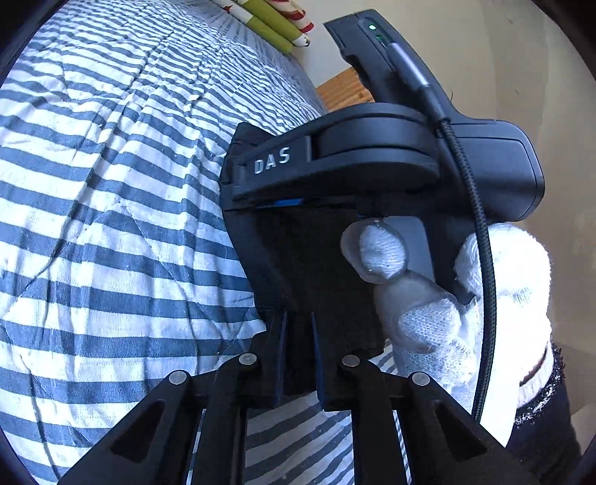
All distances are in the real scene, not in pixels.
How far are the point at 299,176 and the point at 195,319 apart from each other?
0.096 m

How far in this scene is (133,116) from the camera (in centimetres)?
11.3

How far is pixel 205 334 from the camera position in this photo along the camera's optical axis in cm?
11.6

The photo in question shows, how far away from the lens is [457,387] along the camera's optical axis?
0.240 feet

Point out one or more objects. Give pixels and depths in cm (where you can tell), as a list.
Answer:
- pale wall (503, 56)
- white glove (447, 299): 7.6 cm

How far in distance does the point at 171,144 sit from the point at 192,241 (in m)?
0.081

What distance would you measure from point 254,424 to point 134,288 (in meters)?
0.104

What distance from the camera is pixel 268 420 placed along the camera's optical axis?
0.390 feet

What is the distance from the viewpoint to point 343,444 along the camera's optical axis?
0.159 meters

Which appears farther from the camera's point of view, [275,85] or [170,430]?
[275,85]

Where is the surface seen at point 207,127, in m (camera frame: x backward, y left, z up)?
(-0.178, 0.085, 0.117)

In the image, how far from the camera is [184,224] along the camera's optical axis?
13.0 cm

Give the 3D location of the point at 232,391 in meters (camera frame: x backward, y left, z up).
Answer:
(-0.062, 0.021, -0.044)

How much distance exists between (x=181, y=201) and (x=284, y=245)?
81mm

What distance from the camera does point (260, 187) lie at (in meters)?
0.078

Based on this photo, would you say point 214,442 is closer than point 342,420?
Yes

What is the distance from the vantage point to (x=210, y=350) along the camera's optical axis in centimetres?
11.4

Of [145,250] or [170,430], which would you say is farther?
[145,250]
